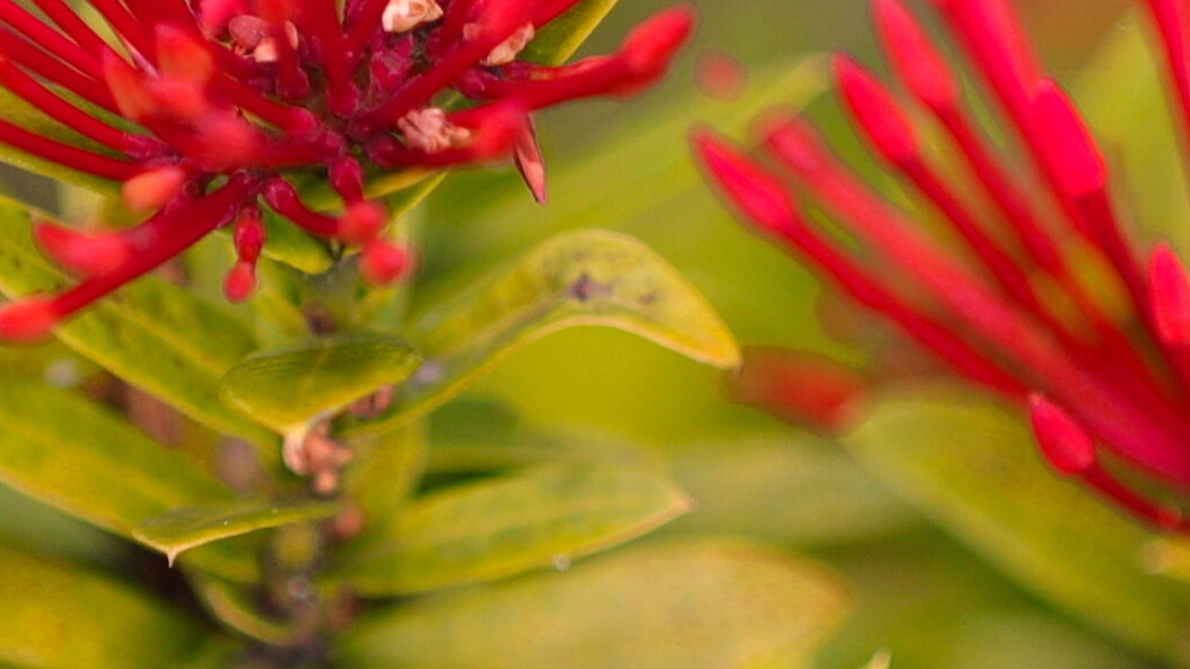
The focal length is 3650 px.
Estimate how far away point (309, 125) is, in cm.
13.4
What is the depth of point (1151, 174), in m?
0.177
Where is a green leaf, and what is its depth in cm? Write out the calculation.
Position in the image: (615, 622)
Opposite edges: (346, 651), (843, 604)
Apparent size = √((843 − 346)² + (651 − 604)²) = 499 px
Real size ≈ 2.1 cm
Depth = focal length × real size ÷ apparent size = 3650 × 2.1 ÷ 499 = 15.4 cm
